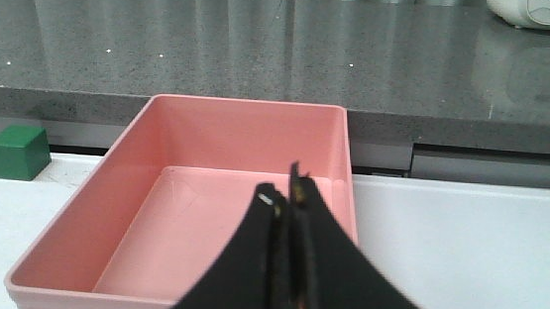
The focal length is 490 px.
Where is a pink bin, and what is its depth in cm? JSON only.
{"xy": [163, 204], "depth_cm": 56.9}
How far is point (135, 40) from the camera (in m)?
0.834
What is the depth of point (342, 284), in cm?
7.2
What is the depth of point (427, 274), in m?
0.491
